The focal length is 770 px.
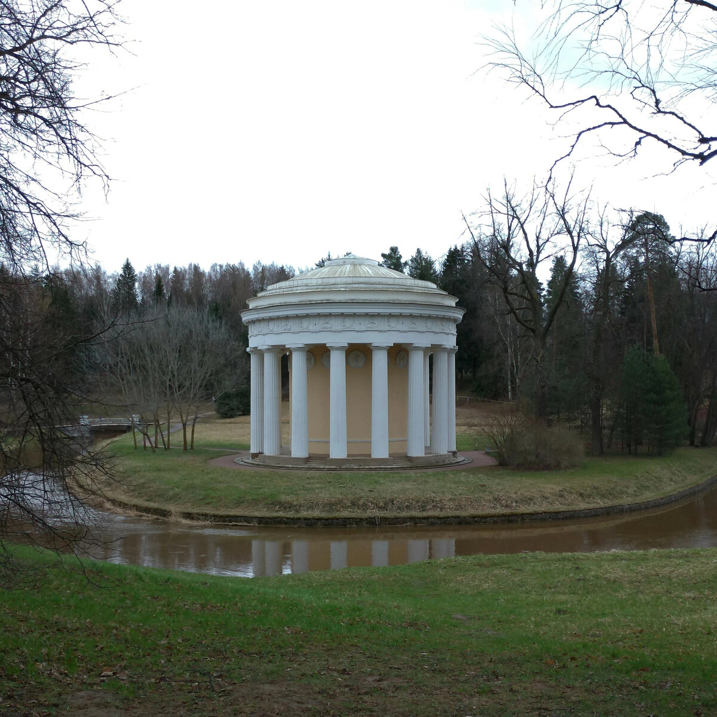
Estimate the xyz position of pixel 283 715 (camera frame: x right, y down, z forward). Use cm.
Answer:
(-67, 319, 684)

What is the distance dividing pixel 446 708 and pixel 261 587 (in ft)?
22.8

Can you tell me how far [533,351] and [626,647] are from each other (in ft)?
100

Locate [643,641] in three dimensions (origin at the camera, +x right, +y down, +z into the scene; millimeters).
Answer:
(3624, 3594, 9727)

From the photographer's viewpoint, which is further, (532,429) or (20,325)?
(532,429)

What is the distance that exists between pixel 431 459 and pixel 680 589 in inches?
725

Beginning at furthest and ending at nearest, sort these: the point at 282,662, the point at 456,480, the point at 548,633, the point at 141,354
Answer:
the point at 141,354 > the point at 456,480 > the point at 548,633 > the point at 282,662

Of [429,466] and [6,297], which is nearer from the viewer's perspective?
[6,297]

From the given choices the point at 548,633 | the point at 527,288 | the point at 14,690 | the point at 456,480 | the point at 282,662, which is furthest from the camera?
the point at 527,288

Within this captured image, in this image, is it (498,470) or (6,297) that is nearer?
(6,297)

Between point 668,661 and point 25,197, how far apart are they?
8293 millimetres

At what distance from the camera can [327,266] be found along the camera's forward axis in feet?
115

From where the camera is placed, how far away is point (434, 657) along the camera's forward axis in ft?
29.8

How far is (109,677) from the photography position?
7746 mm

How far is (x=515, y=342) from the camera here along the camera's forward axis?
201 feet

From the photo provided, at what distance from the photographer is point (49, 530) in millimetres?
7672

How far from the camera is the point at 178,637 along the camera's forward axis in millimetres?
9359

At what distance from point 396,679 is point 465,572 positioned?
326 inches

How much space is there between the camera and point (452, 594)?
14016 mm

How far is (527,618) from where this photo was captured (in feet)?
38.2

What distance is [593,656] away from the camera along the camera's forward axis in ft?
29.8

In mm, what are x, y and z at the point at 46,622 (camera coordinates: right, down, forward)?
(-3838, 3251, 9414)

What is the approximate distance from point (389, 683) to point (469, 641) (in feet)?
7.93
